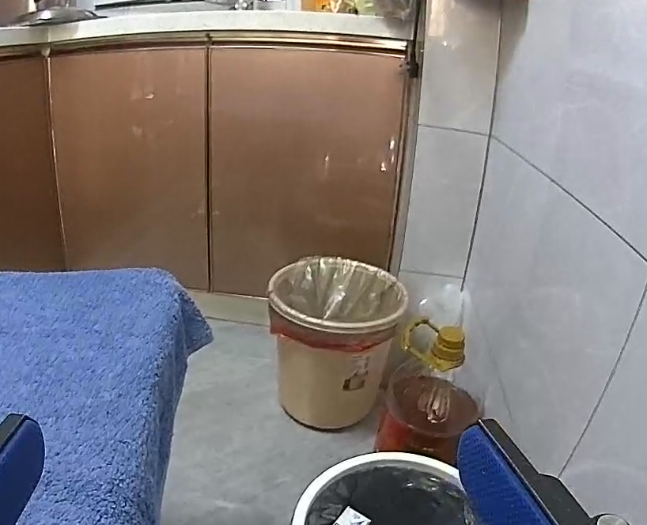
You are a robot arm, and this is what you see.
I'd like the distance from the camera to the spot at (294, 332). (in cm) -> About 88.0 cm from the camera.
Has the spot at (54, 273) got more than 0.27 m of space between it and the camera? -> Yes
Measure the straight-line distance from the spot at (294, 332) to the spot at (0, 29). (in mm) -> My estimate is 943 mm.
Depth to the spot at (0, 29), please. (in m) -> Around 0.840 m.
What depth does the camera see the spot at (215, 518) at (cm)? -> Maybe 74.8 cm.
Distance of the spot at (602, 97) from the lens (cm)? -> That's 43.2 cm.
